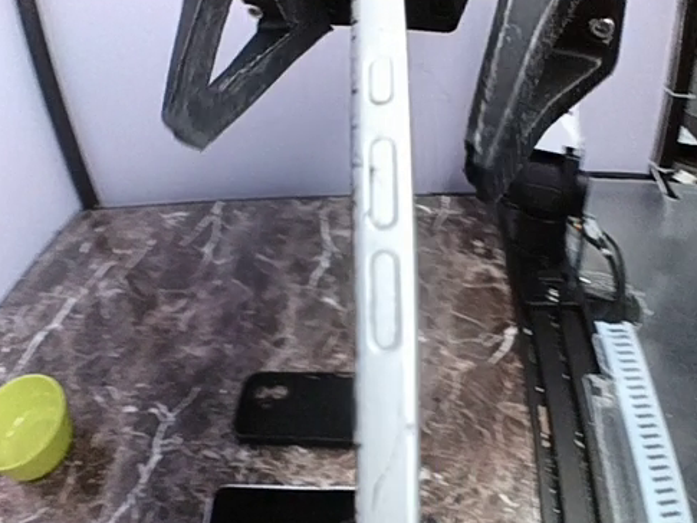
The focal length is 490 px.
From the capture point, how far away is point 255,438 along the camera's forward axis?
40.1 cm

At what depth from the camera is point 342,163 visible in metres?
0.769

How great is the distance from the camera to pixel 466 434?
0.388 m

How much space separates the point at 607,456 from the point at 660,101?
556mm

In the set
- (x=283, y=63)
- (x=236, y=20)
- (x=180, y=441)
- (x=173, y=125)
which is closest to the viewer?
(x=173, y=125)

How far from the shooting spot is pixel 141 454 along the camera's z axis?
15.80 inches

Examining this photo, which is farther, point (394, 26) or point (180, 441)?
point (180, 441)

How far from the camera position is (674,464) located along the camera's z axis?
12.75 inches

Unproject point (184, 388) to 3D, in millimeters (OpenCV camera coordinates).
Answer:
(-164, 124, 461)

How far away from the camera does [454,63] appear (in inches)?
25.32

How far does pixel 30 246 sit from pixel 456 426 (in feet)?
2.385

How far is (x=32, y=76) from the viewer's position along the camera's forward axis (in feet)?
2.282

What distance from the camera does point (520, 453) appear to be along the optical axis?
36.6 centimetres

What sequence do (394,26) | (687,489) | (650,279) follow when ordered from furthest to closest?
1. (650,279)
2. (687,489)
3. (394,26)

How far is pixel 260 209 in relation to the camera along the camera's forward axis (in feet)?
2.358

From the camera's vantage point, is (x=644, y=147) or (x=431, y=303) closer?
(x=431, y=303)

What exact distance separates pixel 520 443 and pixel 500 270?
9.04 inches

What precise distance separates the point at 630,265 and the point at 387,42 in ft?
1.875

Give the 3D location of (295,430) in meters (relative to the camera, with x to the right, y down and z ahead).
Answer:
(-0.047, 0.145, 0.407)

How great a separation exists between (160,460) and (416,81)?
57.6 centimetres

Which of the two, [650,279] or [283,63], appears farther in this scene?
[650,279]

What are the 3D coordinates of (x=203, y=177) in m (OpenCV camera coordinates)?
(-0.251, -0.145, 0.821)

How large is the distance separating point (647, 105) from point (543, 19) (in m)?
0.715
